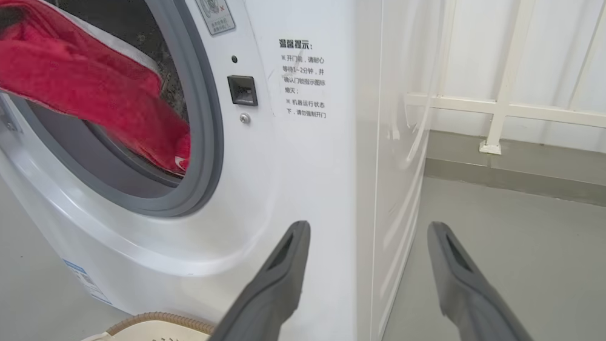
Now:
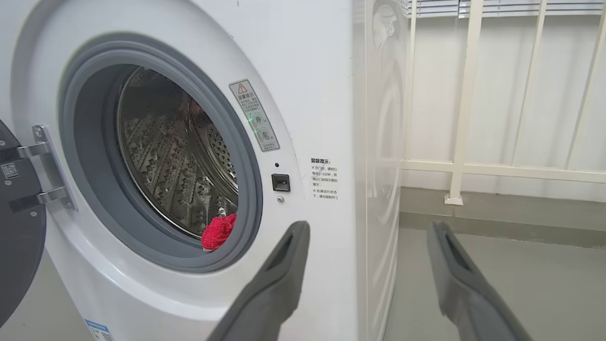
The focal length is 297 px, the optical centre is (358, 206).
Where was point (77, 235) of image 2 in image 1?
[28, 163]
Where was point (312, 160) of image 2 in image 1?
[281, 43]
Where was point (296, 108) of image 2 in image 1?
out of view
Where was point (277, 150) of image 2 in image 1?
[232, 31]
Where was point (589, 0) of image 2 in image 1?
out of view
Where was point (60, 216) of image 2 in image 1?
[6, 140]
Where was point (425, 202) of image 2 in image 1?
[457, 149]
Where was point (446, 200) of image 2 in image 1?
[482, 148]
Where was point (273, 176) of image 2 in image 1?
[231, 79]
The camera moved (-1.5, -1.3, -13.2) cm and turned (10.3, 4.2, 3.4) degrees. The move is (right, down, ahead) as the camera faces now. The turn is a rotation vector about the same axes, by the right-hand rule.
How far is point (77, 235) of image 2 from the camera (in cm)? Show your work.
In image 1: (28, 163)
Lens distortion: too large to triangulate
Depth ≈ 50.7 cm
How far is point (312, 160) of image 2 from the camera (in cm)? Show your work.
In image 1: (281, 43)
Lens distortion: small
With the camera's turn undone = (281, 43) rotated by (-10.3, -4.2, -3.4) degrees = (256, 109)
Shift in x = 256 - 312 = -56 px
Pixels from centre = 256 - 358 = -102 px
Depth = (focal length · move right - pixels from centre · move ahead) / shift = (297 · (-1.5) - (-102) · (-13.2)) / (-56) = (-445.5 - 1346.4) / (-56) = -1791.9 / (-56) = 32.0 cm
